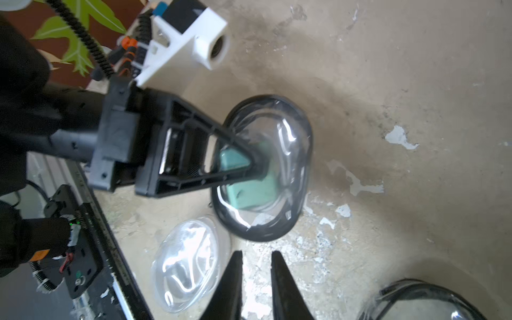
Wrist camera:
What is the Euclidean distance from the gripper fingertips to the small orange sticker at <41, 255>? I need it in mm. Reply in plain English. Distance is 398 millimeters.
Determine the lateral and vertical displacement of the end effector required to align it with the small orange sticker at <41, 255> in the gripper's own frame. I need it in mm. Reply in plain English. It's 339 millimeters to the left and 165 millimeters down in the gripper's frame.
